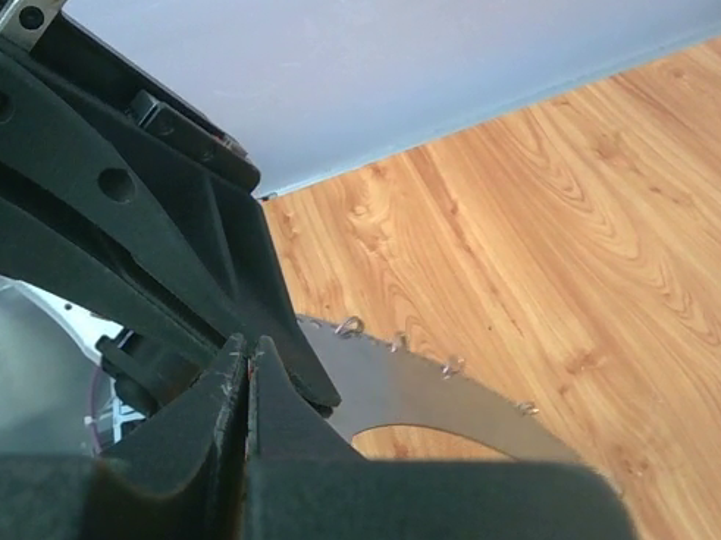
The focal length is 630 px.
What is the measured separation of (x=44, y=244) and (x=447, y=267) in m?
0.515

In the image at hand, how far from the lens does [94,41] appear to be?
167 mm

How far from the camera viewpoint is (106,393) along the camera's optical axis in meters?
0.607

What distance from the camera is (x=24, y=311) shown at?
0.695 meters

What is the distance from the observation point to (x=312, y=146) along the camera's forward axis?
0.787 meters

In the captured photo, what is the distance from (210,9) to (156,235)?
1.809ft

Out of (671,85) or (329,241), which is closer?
(329,241)

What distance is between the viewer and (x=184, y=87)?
2.233 feet

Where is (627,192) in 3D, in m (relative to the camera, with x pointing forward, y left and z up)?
(0.658, -0.259, 0.076)

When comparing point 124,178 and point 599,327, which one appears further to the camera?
point 599,327

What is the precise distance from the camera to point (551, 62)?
0.807 m

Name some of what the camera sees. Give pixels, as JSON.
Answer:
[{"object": "grey metal plate", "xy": [425, 393]}]

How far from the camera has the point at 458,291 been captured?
620 mm

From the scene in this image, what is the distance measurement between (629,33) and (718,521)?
580mm

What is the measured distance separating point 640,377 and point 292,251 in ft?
1.142

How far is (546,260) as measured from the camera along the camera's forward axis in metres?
0.624

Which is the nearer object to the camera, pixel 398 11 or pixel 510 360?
pixel 510 360

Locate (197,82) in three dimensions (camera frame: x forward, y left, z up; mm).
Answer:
(682, 181, 208)
